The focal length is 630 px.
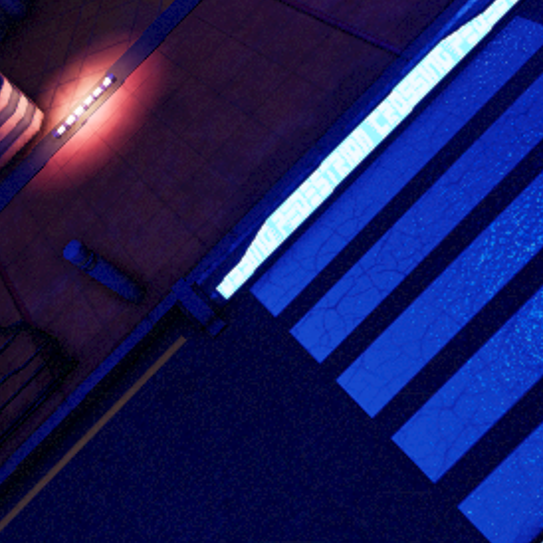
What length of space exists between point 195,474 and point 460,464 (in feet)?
7.69

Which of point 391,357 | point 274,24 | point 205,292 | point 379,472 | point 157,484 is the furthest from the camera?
point 274,24

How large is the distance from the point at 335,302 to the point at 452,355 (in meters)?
1.18

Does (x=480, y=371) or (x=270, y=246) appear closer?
(x=480, y=371)

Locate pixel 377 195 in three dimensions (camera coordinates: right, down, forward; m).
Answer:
(1.01, -0.73, 6.21)

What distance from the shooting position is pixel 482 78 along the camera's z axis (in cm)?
627

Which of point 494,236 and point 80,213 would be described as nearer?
point 494,236

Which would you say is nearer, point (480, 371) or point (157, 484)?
point (480, 371)

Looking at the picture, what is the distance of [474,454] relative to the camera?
4.77m

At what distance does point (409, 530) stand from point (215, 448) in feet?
6.13

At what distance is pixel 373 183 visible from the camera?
20.7 feet

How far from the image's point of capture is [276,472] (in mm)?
5394

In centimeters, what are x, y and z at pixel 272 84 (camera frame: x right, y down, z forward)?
(-1, -216, 734)

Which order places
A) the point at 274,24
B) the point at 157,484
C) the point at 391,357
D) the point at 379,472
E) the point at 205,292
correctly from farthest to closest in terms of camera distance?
the point at 274,24 → the point at 205,292 → the point at 157,484 → the point at 391,357 → the point at 379,472

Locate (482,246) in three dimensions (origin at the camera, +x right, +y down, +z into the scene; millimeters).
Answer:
(1772, -205, 5483)

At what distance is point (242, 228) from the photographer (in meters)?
6.55

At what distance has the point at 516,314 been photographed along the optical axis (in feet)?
16.7

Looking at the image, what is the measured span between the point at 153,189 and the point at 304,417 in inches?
135

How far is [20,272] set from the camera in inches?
313

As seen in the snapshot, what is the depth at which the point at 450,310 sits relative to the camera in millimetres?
5355

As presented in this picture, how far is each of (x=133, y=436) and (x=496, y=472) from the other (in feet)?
11.1

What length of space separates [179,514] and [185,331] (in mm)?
1793

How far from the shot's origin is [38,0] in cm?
1127
